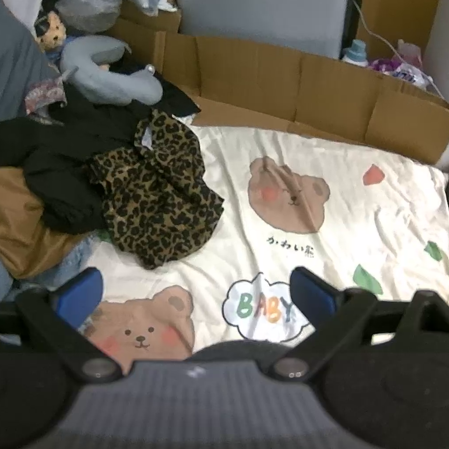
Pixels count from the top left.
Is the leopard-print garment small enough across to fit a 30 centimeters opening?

Yes

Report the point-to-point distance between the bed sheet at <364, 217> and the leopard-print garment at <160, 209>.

Roughly 43.0 centimeters.

